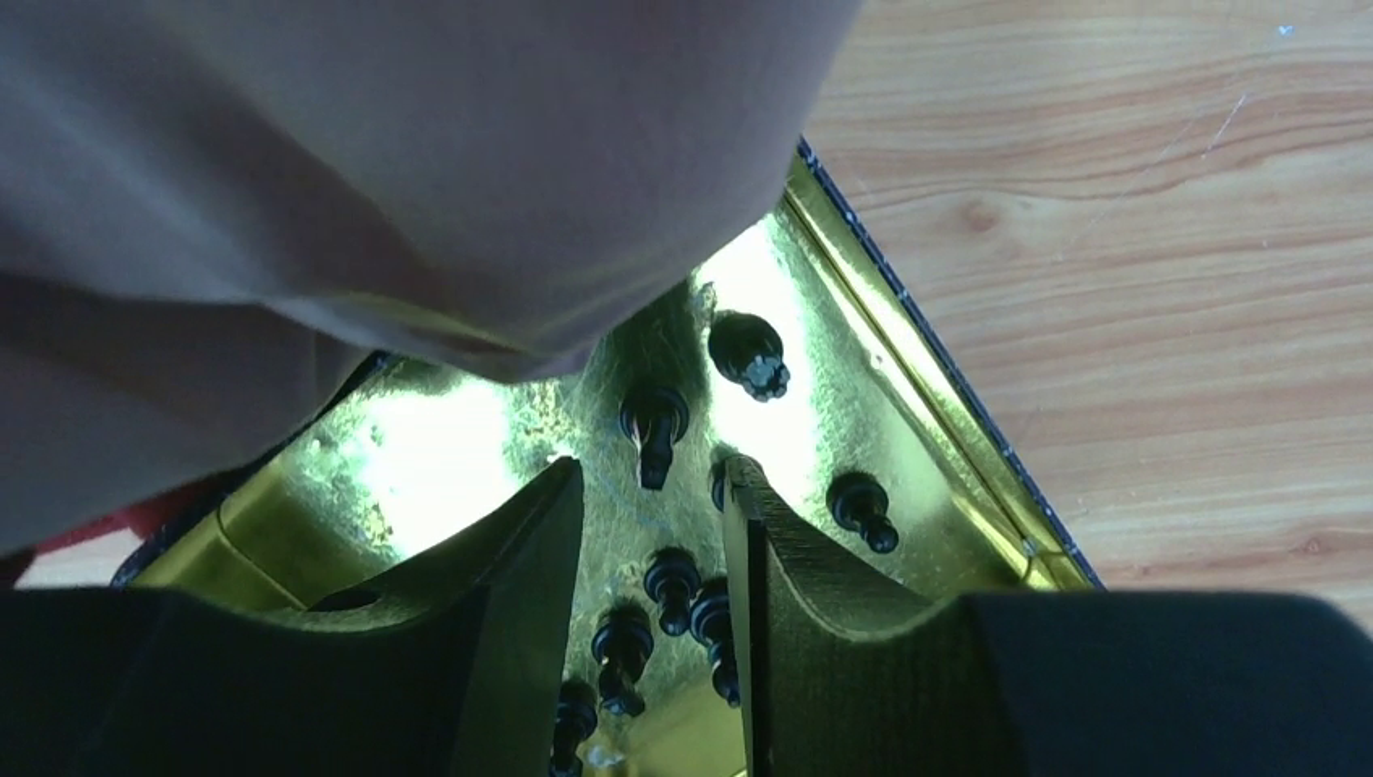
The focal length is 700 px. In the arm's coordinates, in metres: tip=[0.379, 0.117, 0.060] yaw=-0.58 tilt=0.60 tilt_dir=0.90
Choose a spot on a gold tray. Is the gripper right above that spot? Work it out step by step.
Gold tray: at (412, 460)
Where the gripper would land: (651, 457)
Error right in the image ≈ -0.062 m
Error up in the image ≈ -0.009 m
Image right, in the arm's axes = (cos(yaw), sin(yaw)) = (cos(-0.58), sin(-0.58)) = (0.836, -0.548)
Image up, in the arm's axes = (-sin(yaw), cos(yaw)) = (0.548, 0.836)
Move = error right · image right + error up · image up = -0.062 · (0.836, -0.548) + (-0.009) · (0.548, 0.836) = (-0.057, 0.026) m
New position = tip + move = (0.379, 0.117) + (-0.057, 0.026) = (0.322, 0.143) m
Distance to move = √((-0.057)² + 0.026²) = 0.063 m
Lined up (within 0.02 m)? 0.063 ≥ 0.02, so no
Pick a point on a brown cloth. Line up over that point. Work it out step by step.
Brown cloth: at (316, 182)
Where the gripper would land: (651, 457)
Error right in the image ≈ -0.039 m
Error up in the image ≈ 0.060 m
Image right, in the arm's axes = (cos(yaw), sin(yaw)) = (cos(-0.58), sin(-0.58)) = (0.836, -0.548)
Image up, in the arm's axes = (-sin(yaw), cos(yaw)) = (0.548, 0.836)
Move = error right · image right + error up · image up = -0.039 · (0.836, -0.548) + 0.060 · (0.548, 0.836) = (0.000, 0.072) m
New position = tip + move = (0.379, 0.117) + (0.000, 0.072) = (0.379, 0.189) m
Distance to move = √(0.000² + 0.072²) = 0.072 m
Lined up to begin with (within 0.02 m)? 0.072 ≥ 0.02, so no
